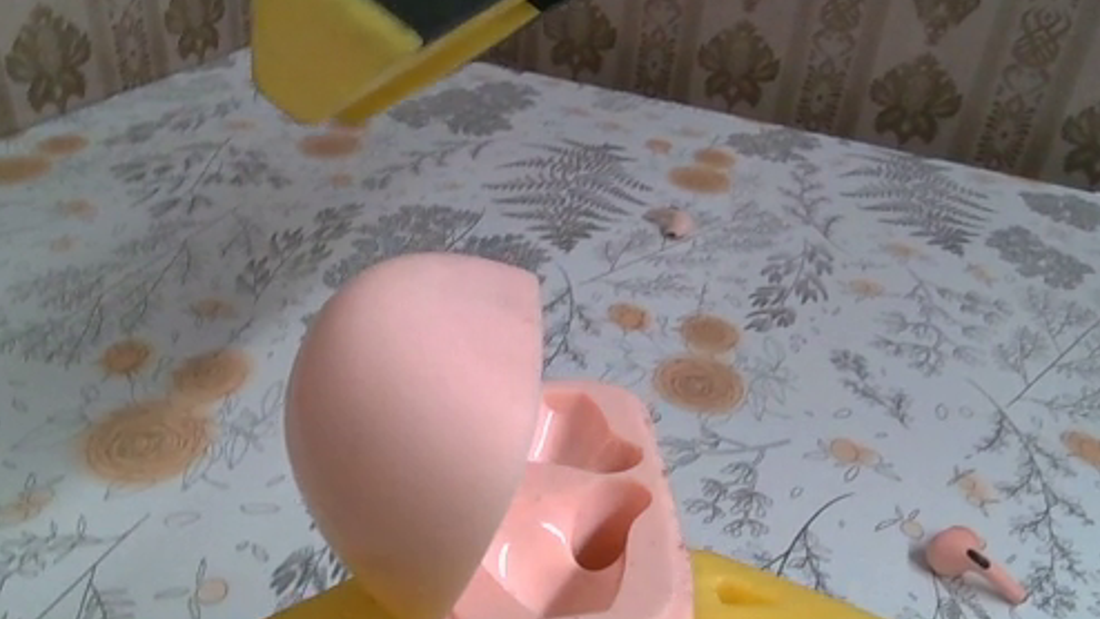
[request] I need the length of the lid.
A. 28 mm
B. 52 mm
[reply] A
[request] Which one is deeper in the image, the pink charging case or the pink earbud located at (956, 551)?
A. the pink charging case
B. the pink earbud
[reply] B
